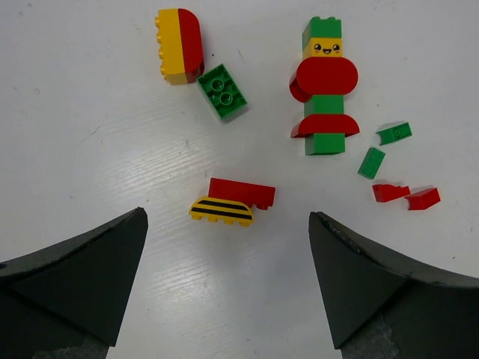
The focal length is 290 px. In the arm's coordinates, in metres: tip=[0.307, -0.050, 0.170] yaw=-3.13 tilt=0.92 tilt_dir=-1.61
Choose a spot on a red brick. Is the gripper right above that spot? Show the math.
Red brick: at (241, 191)
Going straight down, the gripper lands at: (225, 204)
Gap right in the image: about 0.016 m
Gap up in the image: about 0.013 m
Image right, in the arm's axes = (cos(yaw), sin(yaw)) = (cos(-3.13), sin(-3.13)) = (-1.000, -0.012)
Image up, in the arm's axes = (-sin(yaw), cos(yaw)) = (0.012, -1.000)
Move = gap right * image right + gap up * image up = 0.016 * (-1.000, -0.012) + 0.013 * (0.012, -1.000) = (-0.016, -0.013) m
Target = tip + move = (0.307, -0.050) + (-0.016, -0.013) = (0.291, -0.063) m
Distance to move = sqrt((-0.016)^2 + (-0.013)^2) = 0.021 m
Lined up (within 0.02 m)? 0.021 >= 0.02, so no
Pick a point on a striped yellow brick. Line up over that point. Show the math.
Striped yellow brick: at (221, 210)
Going straight down, the gripper lands at: (225, 204)
Gap right in the image: about -0.003 m
Gap up in the image: about -0.005 m
Image right, in the arm's axes = (cos(yaw), sin(yaw)) = (cos(-3.13), sin(-3.13)) = (-1.000, -0.012)
Image up, in the arm's axes = (-sin(yaw), cos(yaw)) = (0.012, -1.000)
Move = gap right * image right + gap up * image up = -0.003 * (-1.000, -0.012) + (-0.005) * (0.012, -1.000) = (0.003, 0.005) m
Target = tip + move = (0.307, -0.050) + (0.003, 0.005) = (0.310, -0.045) m
Distance to move = sqrt(0.003^2 + 0.005^2) = 0.006 m
Lined up to begin with (within 0.02 m)? 0.006 < 0.02, so yes
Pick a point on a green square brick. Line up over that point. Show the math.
Green square brick: at (222, 91)
Going straight down, the gripper lands at: (225, 204)
Gap right in the image: about -0.004 m
Gap up in the image: about 0.113 m
Image right, in the arm's axes = (cos(yaw), sin(yaw)) = (cos(-3.13), sin(-3.13)) = (-1.000, -0.012)
Image up, in the arm's axes = (-sin(yaw), cos(yaw)) = (0.012, -1.000)
Move = gap right * image right + gap up * image up = -0.004 * (-1.000, -0.012) + 0.113 * (0.012, -1.000) = (0.005, -0.113) m
Target = tip + move = (0.307, -0.050) + (0.005, -0.113) = (0.312, -0.163) m
Distance to move = sqrt(0.005^2 + (-0.113)^2) = 0.113 m
Lined up to begin with (within 0.02 m)? 0.113 >= 0.02, so no
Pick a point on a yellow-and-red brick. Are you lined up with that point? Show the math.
Yellow-and-red brick: at (180, 45)
Going straight down, the gripper lands at: (225, 204)
Gap right in the image: about -0.044 m
Gap up in the image: about 0.153 m
Image right, in the arm's axes = (cos(yaw), sin(yaw)) = (cos(-3.13), sin(-3.13)) = (-1.000, -0.012)
Image up, in the arm's axes = (-sin(yaw), cos(yaw)) = (0.012, -1.000)
Move = gap right * image right + gap up * image up = -0.044 * (-1.000, -0.012) + 0.153 * (0.012, -1.000) = (0.046, -0.152) m
Target = tip + move = (0.307, -0.050) + (0.046, -0.152) = (0.353, -0.202) m
Distance to move = sqrt(0.046^2 + (-0.152)^2) = 0.159 m
Lined up (within 0.02 m)? 0.159 >= 0.02, so no
